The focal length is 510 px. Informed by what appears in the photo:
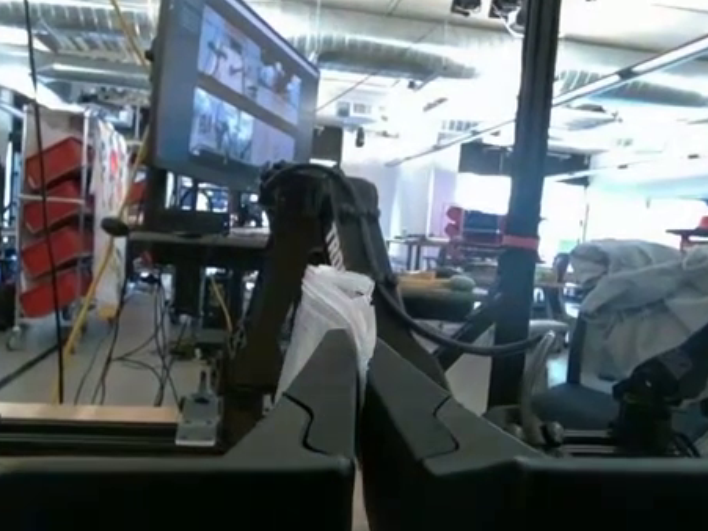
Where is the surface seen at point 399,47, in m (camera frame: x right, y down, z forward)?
(0.359, -1.757, 4.166)

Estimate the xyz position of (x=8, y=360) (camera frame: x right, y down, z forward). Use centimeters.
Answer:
(-226.0, 62.3, 310.1)

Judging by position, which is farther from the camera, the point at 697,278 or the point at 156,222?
the point at 697,278

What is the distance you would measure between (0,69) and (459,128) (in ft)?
14.105

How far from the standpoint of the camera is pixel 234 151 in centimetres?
113.5

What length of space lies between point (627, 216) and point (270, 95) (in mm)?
4853

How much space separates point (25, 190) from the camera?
321.7cm

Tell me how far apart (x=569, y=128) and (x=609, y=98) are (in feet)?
1.716

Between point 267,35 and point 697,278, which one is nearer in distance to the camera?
point 267,35

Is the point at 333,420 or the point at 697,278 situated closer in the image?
the point at 333,420

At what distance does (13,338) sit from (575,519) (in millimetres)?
4044

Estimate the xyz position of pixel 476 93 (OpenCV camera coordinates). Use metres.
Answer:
(1.126, -1.600, 4.866)

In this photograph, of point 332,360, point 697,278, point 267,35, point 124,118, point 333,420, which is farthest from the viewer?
point 124,118

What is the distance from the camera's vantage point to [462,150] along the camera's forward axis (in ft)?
16.300

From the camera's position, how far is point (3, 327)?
3.599 meters

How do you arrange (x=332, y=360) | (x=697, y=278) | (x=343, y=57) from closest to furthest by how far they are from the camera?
(x=332, y=360) → (x=697, y=278) → (x=343, y=57)

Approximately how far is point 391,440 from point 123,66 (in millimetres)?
5302

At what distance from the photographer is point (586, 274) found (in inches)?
85.69

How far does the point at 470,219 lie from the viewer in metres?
4.611

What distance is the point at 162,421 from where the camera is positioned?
0.687m

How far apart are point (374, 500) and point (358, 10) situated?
174.81 inches

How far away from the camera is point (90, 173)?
330.7 cm

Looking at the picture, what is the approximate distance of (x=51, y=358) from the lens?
319.8 centimetres
